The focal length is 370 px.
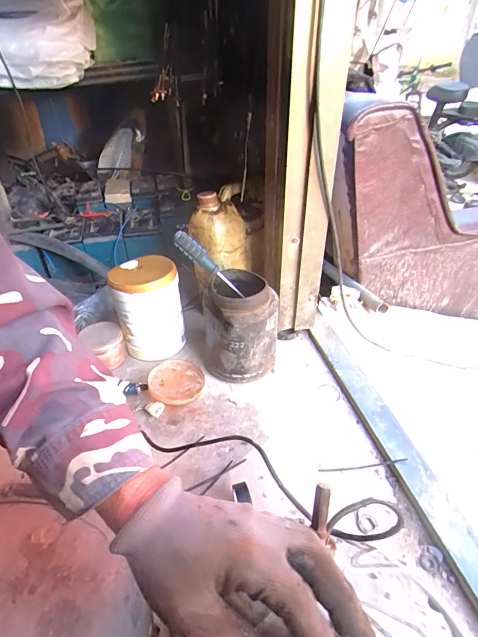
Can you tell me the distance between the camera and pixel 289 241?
0.647 meters

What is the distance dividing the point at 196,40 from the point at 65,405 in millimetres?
911

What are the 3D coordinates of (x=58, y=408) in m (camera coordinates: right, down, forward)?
(-0.136, 0.068, 0.277)

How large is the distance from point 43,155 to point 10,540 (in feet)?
4.830

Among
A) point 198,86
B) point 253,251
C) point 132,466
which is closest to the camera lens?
point 132,466

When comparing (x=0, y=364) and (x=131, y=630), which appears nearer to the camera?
(x=0, y=364)

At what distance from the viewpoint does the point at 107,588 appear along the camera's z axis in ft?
1.417

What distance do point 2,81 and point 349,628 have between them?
115.4cm

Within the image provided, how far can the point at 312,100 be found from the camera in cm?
48.3

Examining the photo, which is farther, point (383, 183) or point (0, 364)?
point (383, 183)

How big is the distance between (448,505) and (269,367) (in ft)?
1.105

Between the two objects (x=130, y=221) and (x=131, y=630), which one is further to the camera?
(x=130, y=221)

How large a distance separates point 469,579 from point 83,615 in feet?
1.413

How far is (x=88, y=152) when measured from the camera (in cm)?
172.8

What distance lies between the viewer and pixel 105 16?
103.7cm

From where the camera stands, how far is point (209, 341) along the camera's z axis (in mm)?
679

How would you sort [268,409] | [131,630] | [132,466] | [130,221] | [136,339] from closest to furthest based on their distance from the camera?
[132,466], [131,630], [268,409], [136,339], [130,221]

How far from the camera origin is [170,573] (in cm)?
22.5

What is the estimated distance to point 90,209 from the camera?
105.4 cm

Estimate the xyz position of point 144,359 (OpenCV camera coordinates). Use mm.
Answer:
(-189, 83, 739)

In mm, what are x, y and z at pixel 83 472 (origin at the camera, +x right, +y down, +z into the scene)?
(-110, 109, 262)

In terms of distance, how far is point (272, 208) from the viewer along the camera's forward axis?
0.654 m

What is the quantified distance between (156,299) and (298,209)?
0.299 metres
